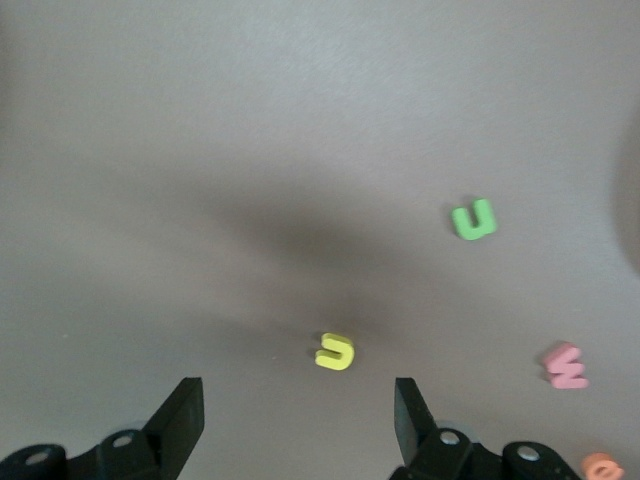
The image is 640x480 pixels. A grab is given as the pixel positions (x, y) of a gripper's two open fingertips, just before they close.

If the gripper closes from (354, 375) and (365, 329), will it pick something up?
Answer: No

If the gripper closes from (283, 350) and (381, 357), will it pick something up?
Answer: Yes

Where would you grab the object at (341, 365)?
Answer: [[301, 369], [368, 333]]

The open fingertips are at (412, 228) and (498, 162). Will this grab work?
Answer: No

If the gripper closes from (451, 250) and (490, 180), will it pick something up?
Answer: Yes

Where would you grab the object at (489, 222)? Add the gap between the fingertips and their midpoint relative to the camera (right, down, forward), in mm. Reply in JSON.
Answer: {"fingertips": [[439, 232], [503, 203]], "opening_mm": 44, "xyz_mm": [96, -17, 251]}

